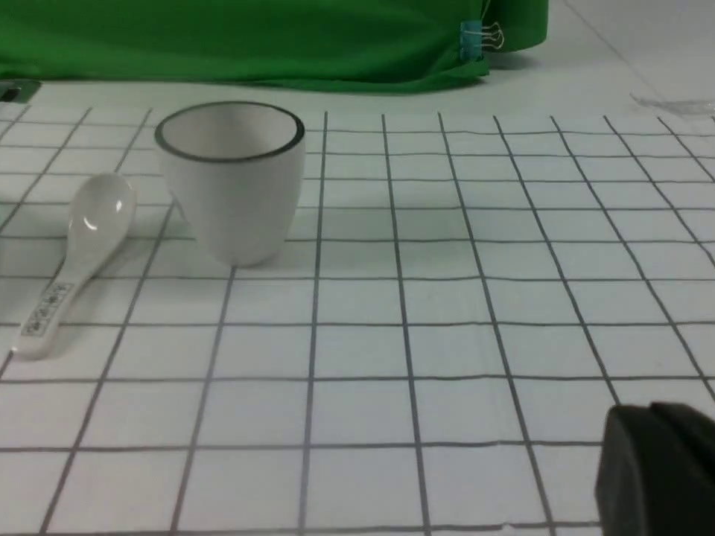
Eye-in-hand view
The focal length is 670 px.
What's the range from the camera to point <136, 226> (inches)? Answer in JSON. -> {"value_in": 16.9}
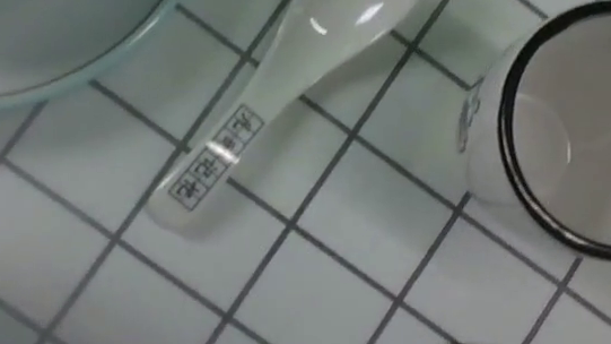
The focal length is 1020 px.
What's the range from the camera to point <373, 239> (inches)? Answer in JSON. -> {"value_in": 14.6}
